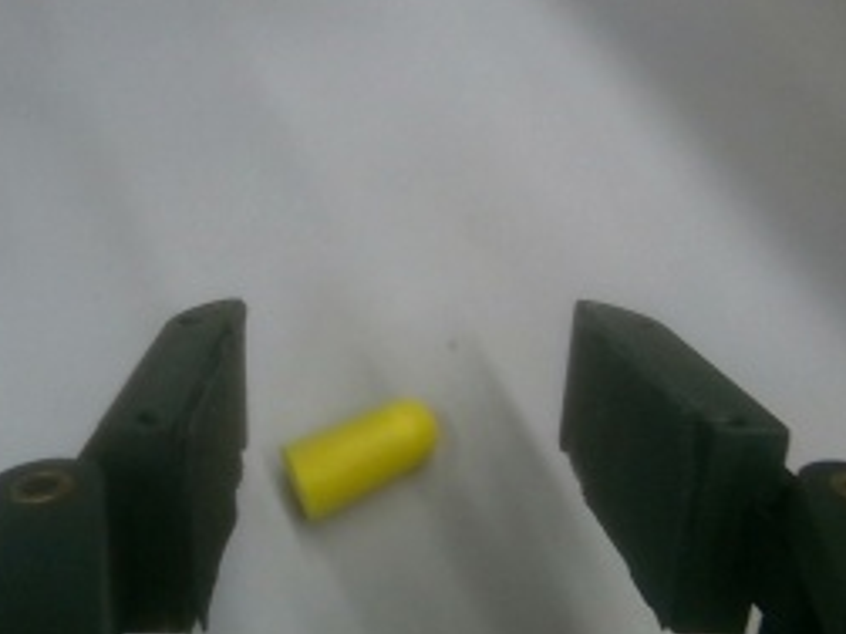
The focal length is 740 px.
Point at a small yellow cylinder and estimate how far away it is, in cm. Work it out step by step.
Location: (365, 460)
Edges: (347, 421), (374, 490)
Size in the image = sqrt((374 - 347)^2 + (490 - 421)^2) = 74 px
True size: about 1.1 cm
Distance = focal length * true size / size in the image = 740 * 1.1 / 74 = 11.0 cm
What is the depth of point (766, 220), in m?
0.136
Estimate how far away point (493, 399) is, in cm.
12.4
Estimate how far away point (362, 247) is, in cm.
13.8
